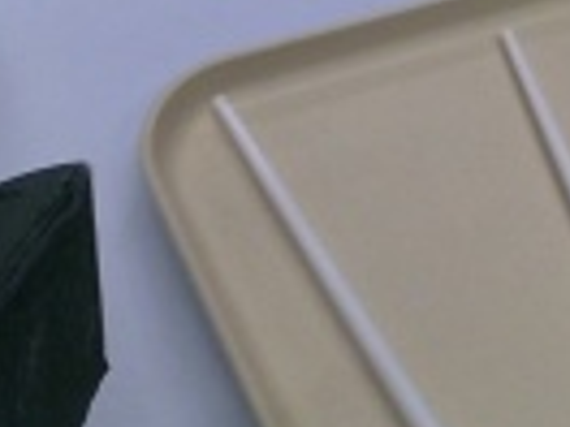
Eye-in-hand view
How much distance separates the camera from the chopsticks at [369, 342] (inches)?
8.4 inches
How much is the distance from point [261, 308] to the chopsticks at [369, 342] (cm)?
2.6 centimeters
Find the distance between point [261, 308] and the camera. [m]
0.220 meters
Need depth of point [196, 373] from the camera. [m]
0.211 meters
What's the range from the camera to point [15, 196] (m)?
0.091 meters
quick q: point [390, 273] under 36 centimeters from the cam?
yep
